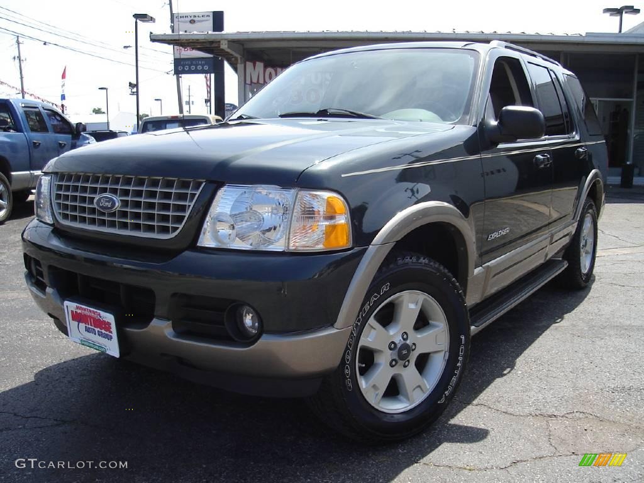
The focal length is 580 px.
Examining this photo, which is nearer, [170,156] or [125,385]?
[170,156]

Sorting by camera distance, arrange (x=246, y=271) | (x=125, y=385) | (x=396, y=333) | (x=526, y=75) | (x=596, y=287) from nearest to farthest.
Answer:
(x=246, y=271)
(x=396, y=333)
(x=125, y=385)
(x=526, y=75)
(x=596, y=287)

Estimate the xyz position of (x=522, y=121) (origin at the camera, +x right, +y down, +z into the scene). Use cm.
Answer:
(102, -61, 297)

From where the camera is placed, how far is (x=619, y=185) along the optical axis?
16875 millimetres

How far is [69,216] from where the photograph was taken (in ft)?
8.59

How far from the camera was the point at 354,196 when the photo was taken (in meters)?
2.20

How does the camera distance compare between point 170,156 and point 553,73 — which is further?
point 553,73

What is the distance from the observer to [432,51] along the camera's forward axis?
3574 millimetres

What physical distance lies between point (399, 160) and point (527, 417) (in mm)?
1420

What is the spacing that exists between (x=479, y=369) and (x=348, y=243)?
169cm

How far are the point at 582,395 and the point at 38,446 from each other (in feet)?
8.74

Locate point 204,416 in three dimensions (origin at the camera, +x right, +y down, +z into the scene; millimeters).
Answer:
(-563, 838, 2799)

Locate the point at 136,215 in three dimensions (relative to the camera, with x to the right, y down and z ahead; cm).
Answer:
(-74, -10, 233)

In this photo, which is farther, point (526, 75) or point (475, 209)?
point (526, 75)

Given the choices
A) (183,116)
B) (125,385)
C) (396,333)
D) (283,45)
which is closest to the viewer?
(396,333)

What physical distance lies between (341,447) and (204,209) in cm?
119

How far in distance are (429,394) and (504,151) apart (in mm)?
1436

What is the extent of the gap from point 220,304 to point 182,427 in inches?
35.2

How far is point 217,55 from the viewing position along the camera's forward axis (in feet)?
58.8

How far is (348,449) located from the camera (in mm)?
2494

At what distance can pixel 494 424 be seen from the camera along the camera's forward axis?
9.02ft

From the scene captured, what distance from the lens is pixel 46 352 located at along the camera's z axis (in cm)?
363

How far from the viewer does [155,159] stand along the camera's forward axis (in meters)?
2.35
